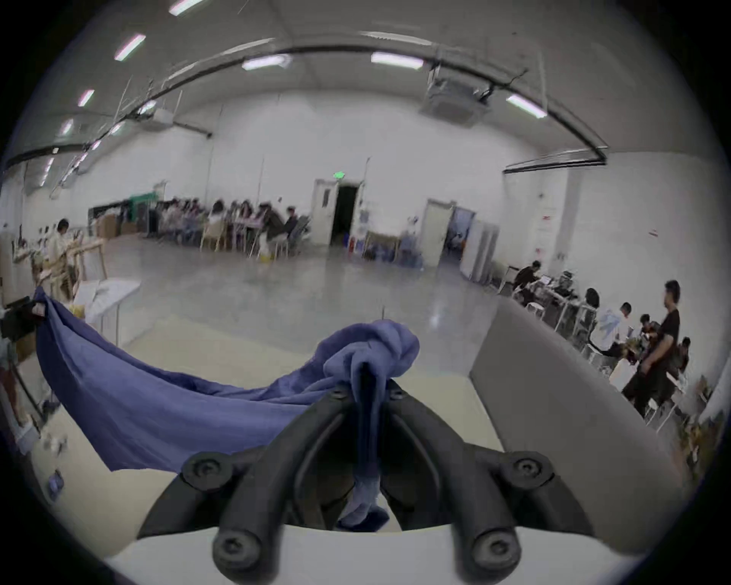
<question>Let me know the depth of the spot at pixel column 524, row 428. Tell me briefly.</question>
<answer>0.57 meters from the camera.</answer>
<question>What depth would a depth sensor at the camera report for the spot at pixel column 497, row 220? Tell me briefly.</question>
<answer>Roughly 6.30 meters.</answer>
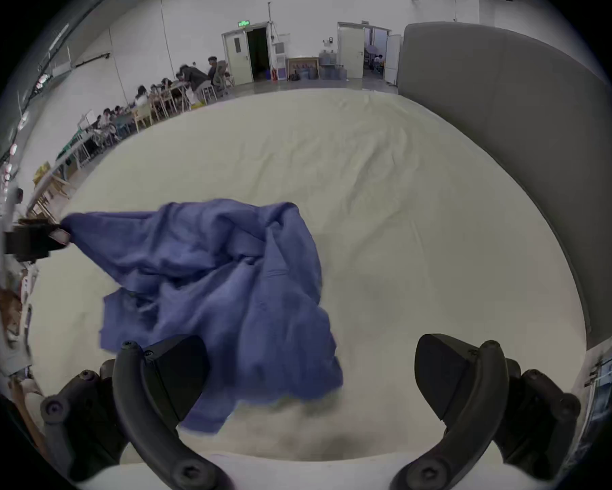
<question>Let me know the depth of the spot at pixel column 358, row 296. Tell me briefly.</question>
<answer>0.18 meters from the camera.</answer>
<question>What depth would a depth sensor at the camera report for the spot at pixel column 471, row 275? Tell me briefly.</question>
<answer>Roughly 0.18 meters.</answer>
